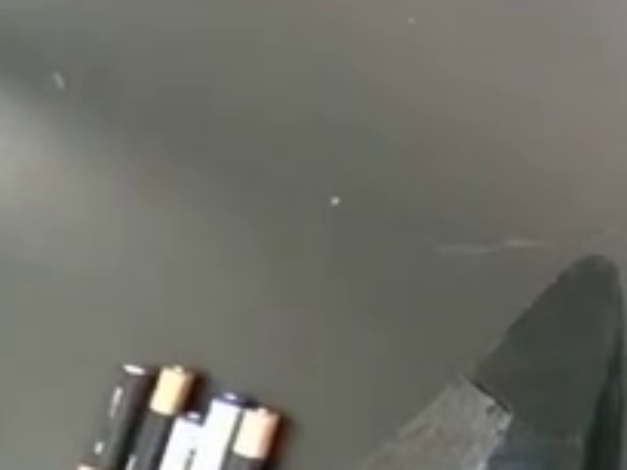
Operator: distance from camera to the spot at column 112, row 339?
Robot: approx. 37.6 cm
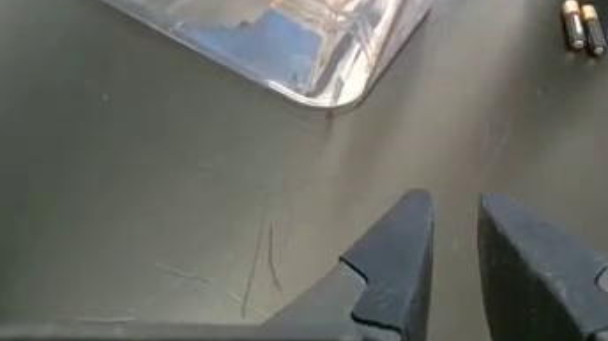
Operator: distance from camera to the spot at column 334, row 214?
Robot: approx. 26.3 cm
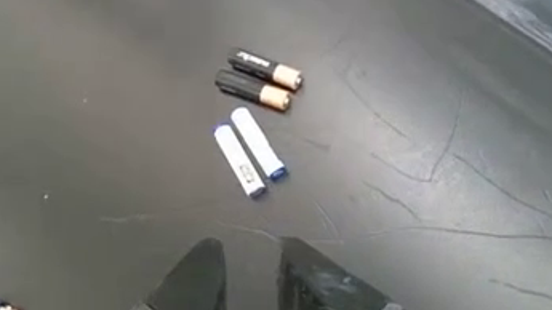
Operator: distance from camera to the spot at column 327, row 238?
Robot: approx. 26.4 cm
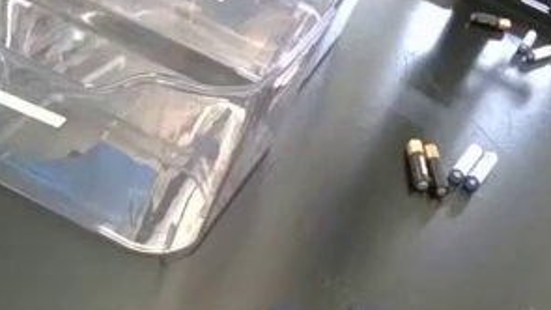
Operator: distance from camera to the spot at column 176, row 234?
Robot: approx. 29.9 cm
